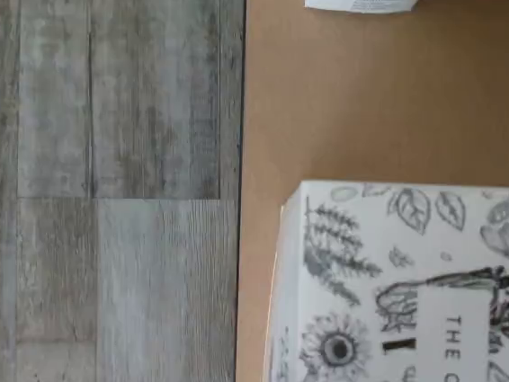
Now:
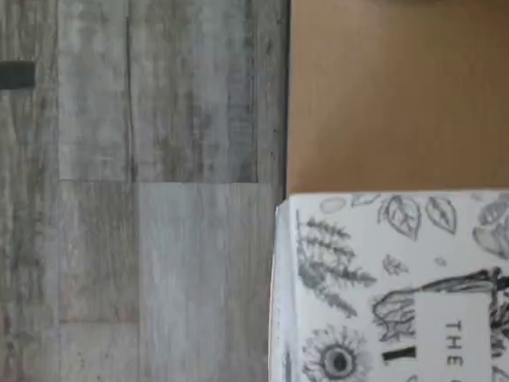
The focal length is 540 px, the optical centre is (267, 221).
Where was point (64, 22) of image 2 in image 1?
[26, 38]
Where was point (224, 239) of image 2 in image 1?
[185, 256]
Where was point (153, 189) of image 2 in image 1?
[113, 205]
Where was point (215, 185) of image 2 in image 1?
[177, 201]
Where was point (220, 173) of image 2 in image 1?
[182, 190]
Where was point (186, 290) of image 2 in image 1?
[146, 309]
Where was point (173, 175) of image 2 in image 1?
[134, 191]
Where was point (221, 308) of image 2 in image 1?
[182, 328]
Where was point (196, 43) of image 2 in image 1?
[158, 59]
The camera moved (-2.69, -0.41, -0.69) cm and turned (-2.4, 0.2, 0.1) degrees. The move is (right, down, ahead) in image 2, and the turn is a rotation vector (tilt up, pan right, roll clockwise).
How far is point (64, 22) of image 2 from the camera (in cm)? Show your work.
Same point in image 1: (26, 38)
Lens distortion: small
Without the rotation = (26, 38) rotated by (2.4, -0.2, -0.1) degrees = (20, 13)
Shift in x = 20 - 64 = -44 px
Pixels from centre = 20 - 267 = -247 px
Depth = (focal length * move right - pixels from centre * move ahead) / shift = (540 * (-2.69) - (-247) * (-0.69)) / (-44) = (-1452.6 - 170.43) / (-44) = -1623.03 / (-44) = 36.9 cm
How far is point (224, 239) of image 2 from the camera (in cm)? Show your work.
Same point in image 1: (185, 256)
Lens distortion: small
Without the rotation = (185, 256) rotated by (2.4, -0.2, -0.1) degrees = (183, 233)
Shift in x = 183 - 224 = -41 px
Pixels from centre = 183 - 267 = -84 px
Depth = (focal length * move right - pixels from centre * move ahead) / shift = (540 * (-2.69) - (-84) * (-0.69)) / (-41) = (-1452.6 - 57.96) / (-41) = -1510.56 / (-41) = 36.8 cm
